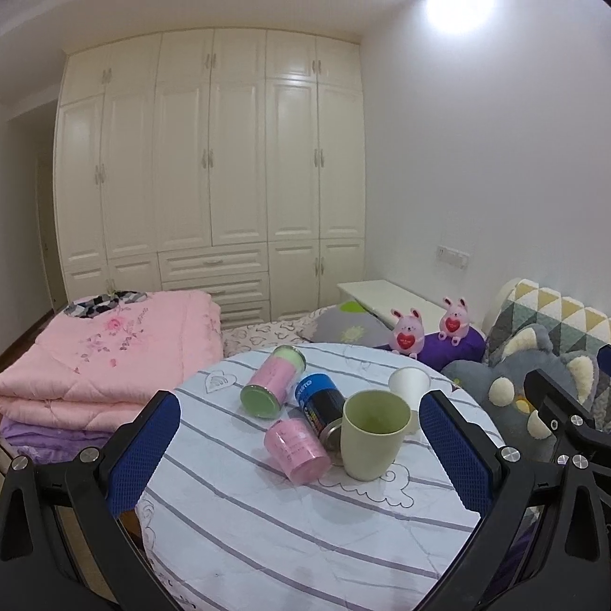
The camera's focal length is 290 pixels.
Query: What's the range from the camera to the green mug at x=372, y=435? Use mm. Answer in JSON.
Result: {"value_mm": 269}
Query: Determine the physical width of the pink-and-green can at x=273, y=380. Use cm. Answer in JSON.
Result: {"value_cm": 5.9}
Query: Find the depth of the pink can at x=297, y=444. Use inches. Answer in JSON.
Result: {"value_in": 12.3}
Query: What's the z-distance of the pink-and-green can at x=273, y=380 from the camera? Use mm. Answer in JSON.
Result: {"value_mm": 428}
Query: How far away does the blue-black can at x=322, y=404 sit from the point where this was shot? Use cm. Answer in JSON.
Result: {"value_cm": 38.1}
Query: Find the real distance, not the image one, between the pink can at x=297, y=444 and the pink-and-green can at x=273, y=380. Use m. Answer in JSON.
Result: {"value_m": 0.130}
